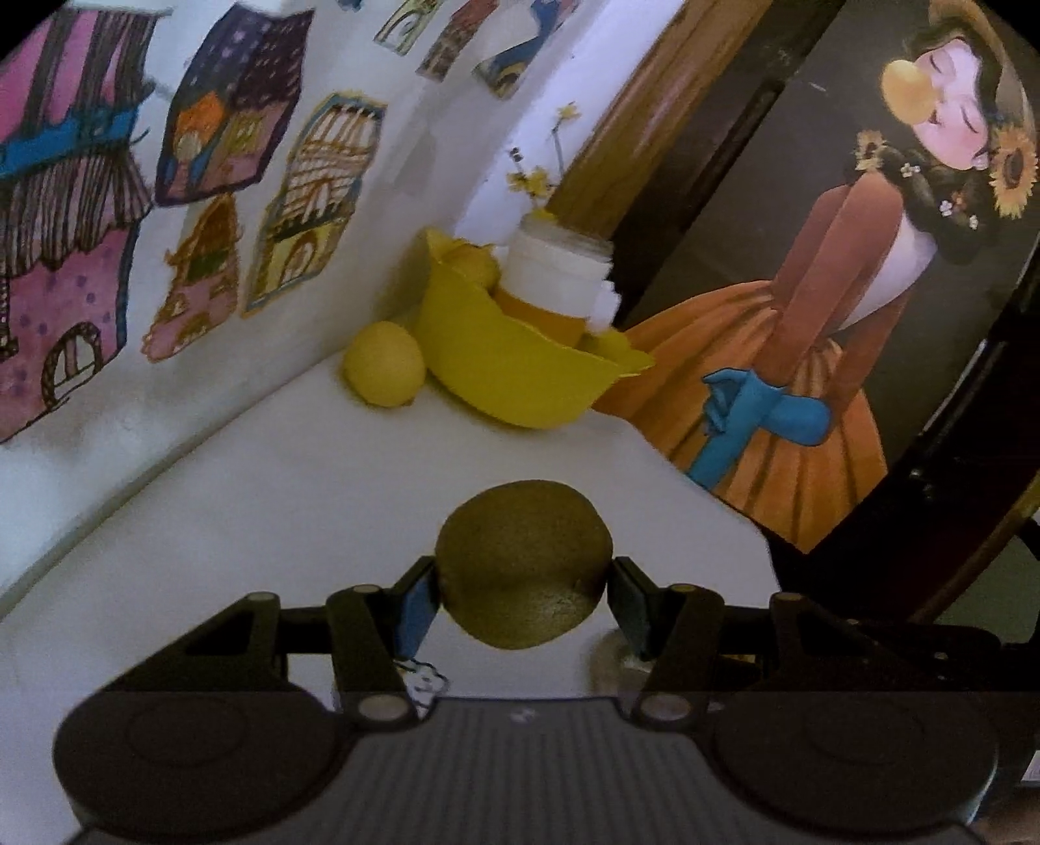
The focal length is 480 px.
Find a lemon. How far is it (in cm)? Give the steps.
Pixel: (383, 364)
Endpoints: (361, 399), (410, 333)
Size in the image = sqrt((410 - 361)^2 + (399 - 333)^2) = 82 px
Real size ≈ 5.5 cm
Depth = focal length * real size / size in the image = 480 * 5.5 / 82 = 32.2 cm
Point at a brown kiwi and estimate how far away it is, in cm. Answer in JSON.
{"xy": [523, 561], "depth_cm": 12.8}
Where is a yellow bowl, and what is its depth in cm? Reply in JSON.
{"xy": [514, 364], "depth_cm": 33.3}
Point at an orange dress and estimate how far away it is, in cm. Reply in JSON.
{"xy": [812, 325], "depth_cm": 64.8}
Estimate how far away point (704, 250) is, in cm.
63.2
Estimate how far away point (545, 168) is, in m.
0.387
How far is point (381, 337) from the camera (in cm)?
29.9
